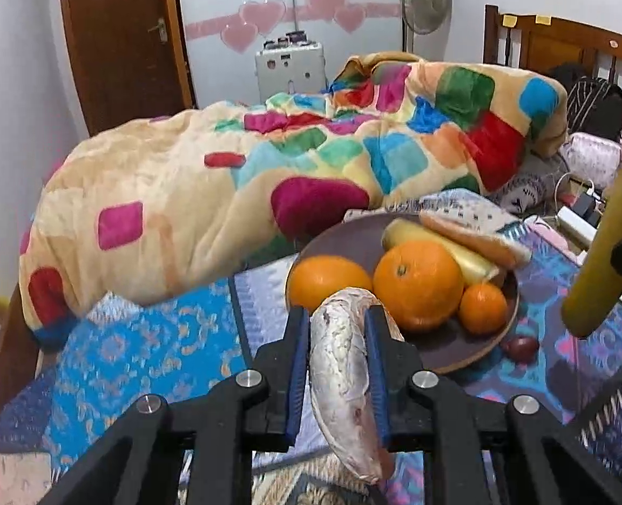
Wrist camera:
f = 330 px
### depth check: the spot at (235, 107) vs the spot at (446, 499), which is farther
the spot at (235, 107)

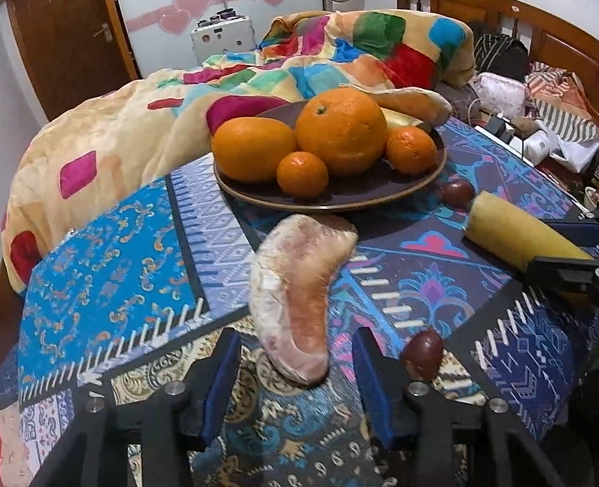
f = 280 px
### depth check: the spot at (501, 148) vs the spot at (278, 150), which is farther
the spot at (501, 148)

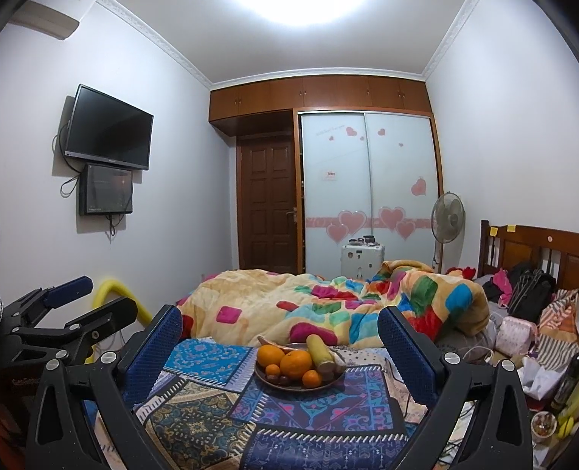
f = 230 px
### depth check: the spot at (191, 362) vs the spot at (209, 262), which is farther
the spot at (209, 262)

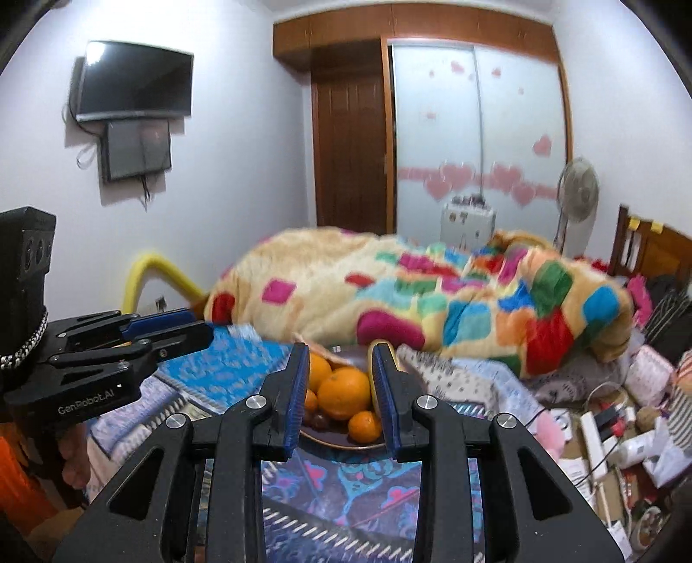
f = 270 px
### depth check: the spot at (504, 101) vs the spot at (147, 476), which is farther
the spot at (504, 101)

